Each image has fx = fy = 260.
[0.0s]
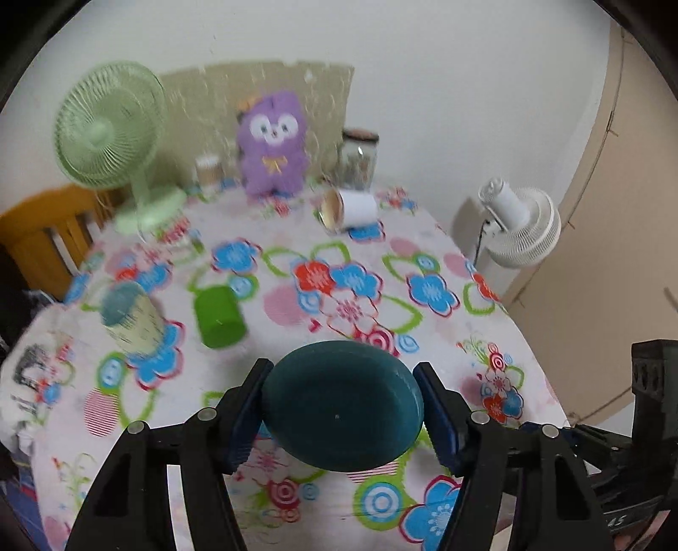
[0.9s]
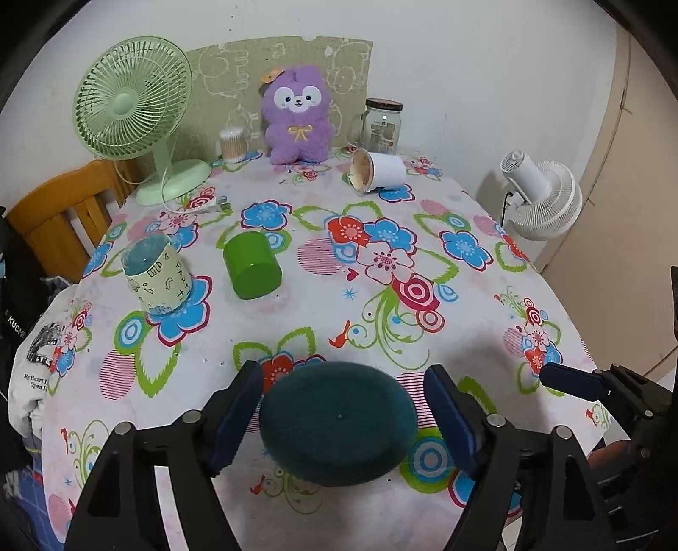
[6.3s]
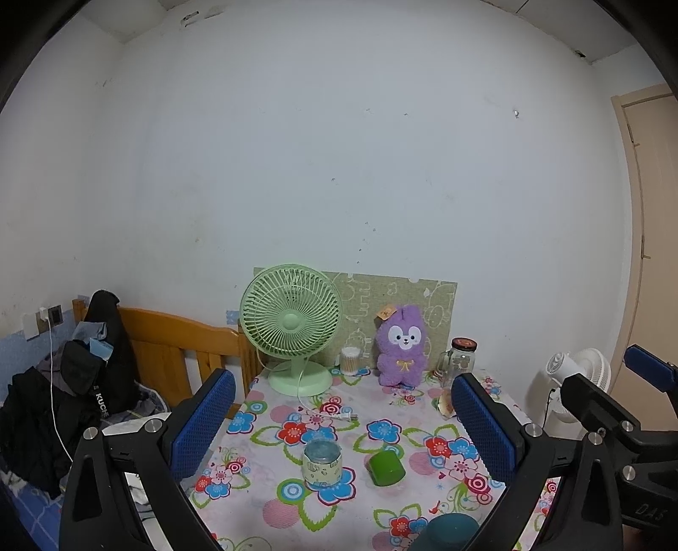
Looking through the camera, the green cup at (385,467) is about 0.34 metres away.
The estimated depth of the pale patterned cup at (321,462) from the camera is 0.33 metres.
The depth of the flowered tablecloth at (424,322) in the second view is 0.25 metres.
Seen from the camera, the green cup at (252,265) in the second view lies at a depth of 0.22 metres.
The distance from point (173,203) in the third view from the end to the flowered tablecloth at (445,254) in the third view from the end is 0.53 metres.
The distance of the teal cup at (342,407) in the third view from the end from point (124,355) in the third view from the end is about 0.29 metres.
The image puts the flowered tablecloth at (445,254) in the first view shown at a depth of 0.43 metres.
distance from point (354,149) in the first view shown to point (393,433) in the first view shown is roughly 0.47 metres
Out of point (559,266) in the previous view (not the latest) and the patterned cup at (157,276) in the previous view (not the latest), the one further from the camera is point (559,266) in the previous view (not the latest).
